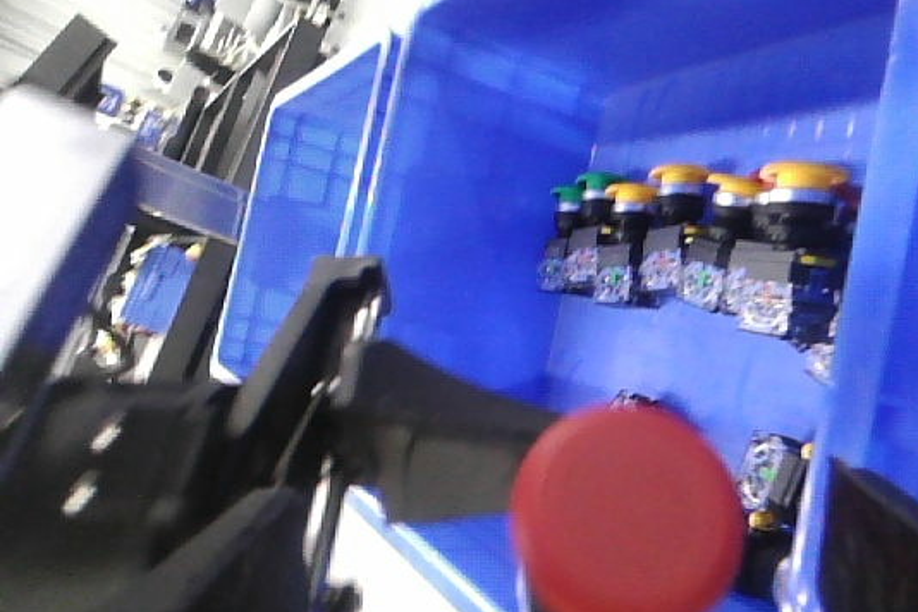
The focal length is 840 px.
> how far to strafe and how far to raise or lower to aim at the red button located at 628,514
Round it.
1 cm right and 0 cm up
